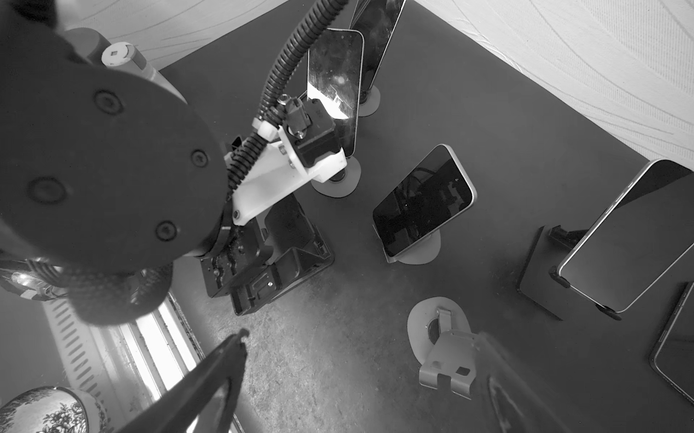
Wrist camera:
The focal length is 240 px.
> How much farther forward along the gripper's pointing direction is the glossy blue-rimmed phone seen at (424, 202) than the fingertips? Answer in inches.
Approximately 7.4 in.
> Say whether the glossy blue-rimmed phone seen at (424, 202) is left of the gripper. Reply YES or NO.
NO.
